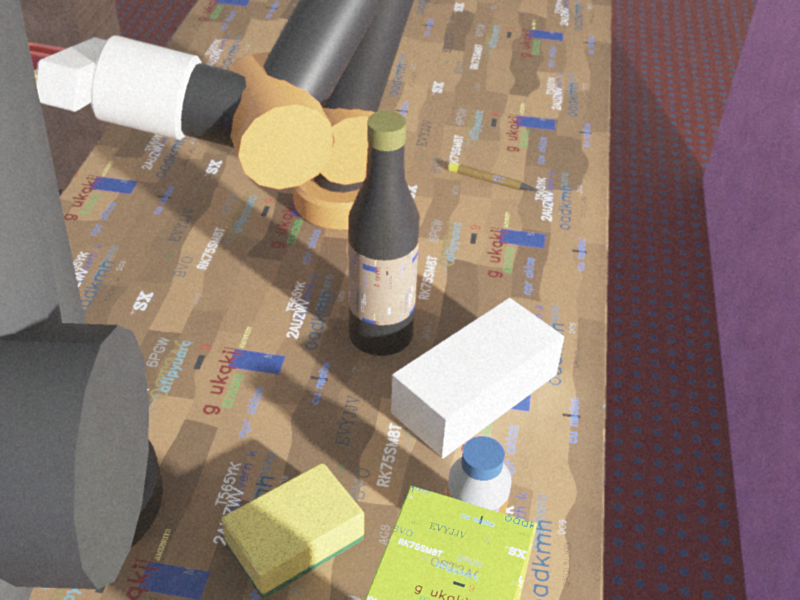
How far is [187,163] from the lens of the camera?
1.083 metres

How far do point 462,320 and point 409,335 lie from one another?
6.2cm

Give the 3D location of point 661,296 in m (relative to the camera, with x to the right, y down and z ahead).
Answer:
(0.553, -0.007, 2.038)

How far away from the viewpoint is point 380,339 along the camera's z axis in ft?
2.830

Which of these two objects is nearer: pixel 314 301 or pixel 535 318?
pixel 535 318

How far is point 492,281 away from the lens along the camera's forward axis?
3.136 ft

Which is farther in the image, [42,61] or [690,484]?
[690,484]

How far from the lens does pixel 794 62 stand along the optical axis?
5.518ft

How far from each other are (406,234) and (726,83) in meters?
2.173

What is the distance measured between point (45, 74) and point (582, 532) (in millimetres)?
542

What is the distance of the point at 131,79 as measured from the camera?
75.8cm

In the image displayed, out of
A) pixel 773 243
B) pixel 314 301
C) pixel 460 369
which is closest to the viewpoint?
pixel 460 369

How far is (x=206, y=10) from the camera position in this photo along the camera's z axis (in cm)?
134.8

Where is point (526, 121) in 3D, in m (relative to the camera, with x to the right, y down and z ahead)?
(0.153, -0.216, 1.168)

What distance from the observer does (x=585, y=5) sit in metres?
1.396

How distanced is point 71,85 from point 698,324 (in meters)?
1.530

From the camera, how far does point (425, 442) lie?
80.5cm

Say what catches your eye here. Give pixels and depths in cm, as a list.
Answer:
- box [475, 376]: 79.5 cm
- pen [490, 177]: 106.8 cm
